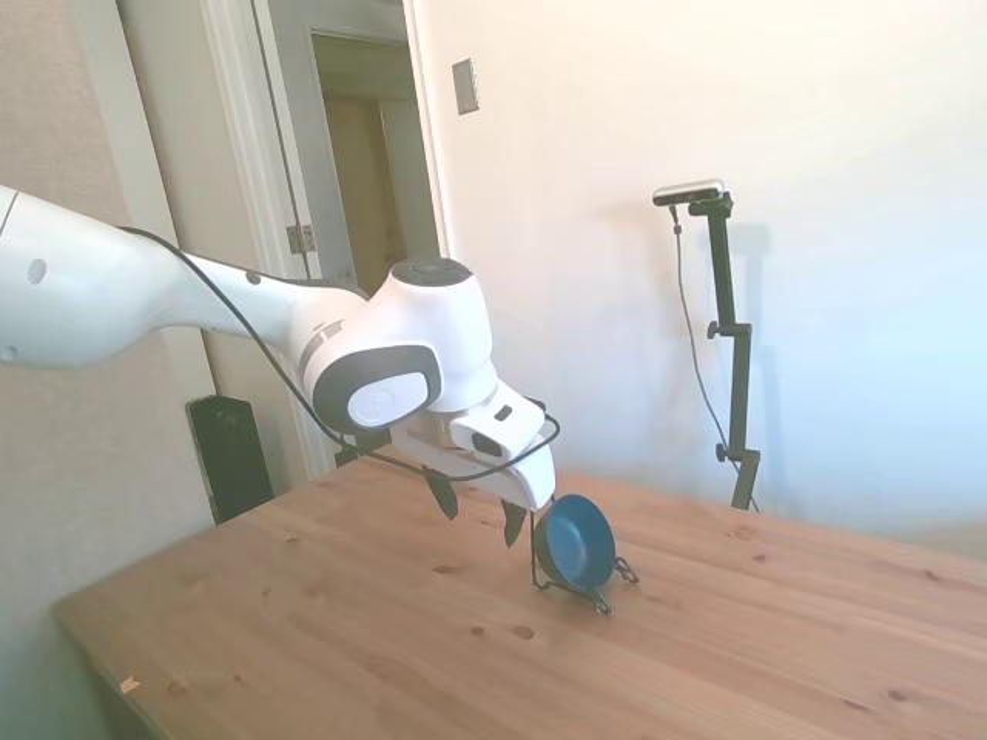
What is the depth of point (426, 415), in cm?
58.0
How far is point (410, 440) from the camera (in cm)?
67.5
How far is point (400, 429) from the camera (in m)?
0.675
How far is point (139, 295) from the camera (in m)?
0.411
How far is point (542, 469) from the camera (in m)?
0.597
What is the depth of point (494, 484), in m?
0.628
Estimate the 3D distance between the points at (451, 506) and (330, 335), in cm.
30.6
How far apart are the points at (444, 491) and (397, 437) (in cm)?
8.9
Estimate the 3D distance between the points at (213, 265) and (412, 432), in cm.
26.5
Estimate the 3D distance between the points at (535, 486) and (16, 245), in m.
0.441
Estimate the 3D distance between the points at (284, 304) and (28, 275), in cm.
22.5
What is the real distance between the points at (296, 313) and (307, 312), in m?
0.013
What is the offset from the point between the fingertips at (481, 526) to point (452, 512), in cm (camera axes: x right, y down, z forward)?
-3.6, -1.4, 1.3
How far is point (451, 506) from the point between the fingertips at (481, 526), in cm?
4.4
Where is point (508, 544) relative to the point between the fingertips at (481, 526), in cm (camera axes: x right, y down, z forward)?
3.1, 1.3, -3.4
